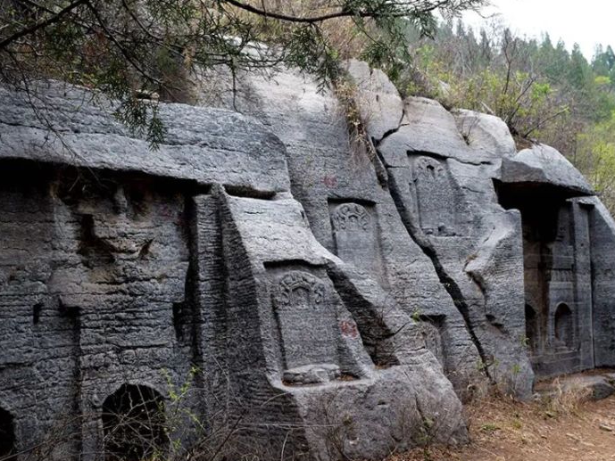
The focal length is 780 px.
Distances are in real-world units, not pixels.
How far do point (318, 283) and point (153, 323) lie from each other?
4.87 ft

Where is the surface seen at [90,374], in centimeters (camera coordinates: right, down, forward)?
(-169, 112, 595)

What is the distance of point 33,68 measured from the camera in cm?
588

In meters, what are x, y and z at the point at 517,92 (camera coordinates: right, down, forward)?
(3.30, -2.17, 12.48)

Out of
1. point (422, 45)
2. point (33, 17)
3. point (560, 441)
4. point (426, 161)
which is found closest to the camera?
point (33, 17)

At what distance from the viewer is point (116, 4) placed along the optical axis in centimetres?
555

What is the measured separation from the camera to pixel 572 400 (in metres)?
9.37

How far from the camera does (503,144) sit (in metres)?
10.6

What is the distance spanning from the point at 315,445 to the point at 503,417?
3.09 meters

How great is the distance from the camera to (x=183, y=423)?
6.41 metres

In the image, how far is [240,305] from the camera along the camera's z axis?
653 cm

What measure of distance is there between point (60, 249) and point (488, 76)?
27.9ft

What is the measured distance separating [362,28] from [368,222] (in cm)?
460

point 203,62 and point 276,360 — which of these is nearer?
point 203,62

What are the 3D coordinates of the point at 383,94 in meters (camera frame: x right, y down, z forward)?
(0.91, -1.64, 9.46)

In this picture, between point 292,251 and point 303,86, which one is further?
point 303,86

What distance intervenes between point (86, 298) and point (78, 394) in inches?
29.3

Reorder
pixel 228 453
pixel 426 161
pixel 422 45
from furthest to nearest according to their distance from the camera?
1. pixel 422 45
2. pixel 426 161
3. pixel 228 453

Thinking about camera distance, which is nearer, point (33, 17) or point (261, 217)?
point (33, 17)

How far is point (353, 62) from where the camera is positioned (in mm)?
9357

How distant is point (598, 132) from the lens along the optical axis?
2970 centimetres

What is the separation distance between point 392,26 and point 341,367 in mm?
3293

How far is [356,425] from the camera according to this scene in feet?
20.4
